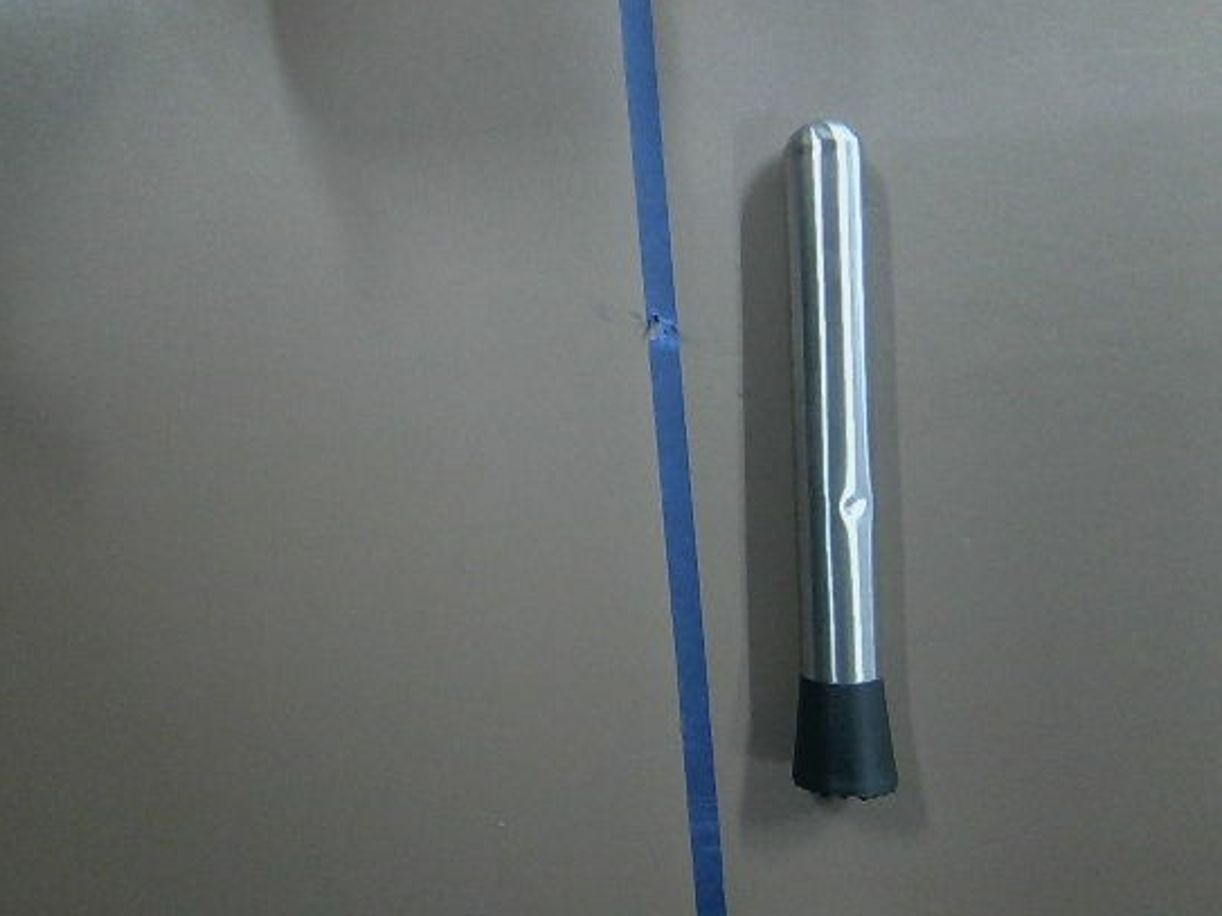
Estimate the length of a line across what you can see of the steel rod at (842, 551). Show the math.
True span ≈ 20.6 cm
Endpoints: (839, 124), (845, 797)
Apparent span = √((845 - 839)² + (797 - 124)²) = 673 px
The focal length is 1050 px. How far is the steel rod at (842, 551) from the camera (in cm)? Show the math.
Distance from the camera = focal length × true span / apparent span = 1050 × 20.6 / 673 = 32.1 cm
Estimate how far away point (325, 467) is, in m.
0.341
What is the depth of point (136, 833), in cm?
34.7
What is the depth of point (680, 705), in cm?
34.5
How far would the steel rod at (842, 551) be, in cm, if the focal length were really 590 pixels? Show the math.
Distance from the camera = focal length × true span / apparent span = 590 × 20.6 / 673 = 18.1 cm
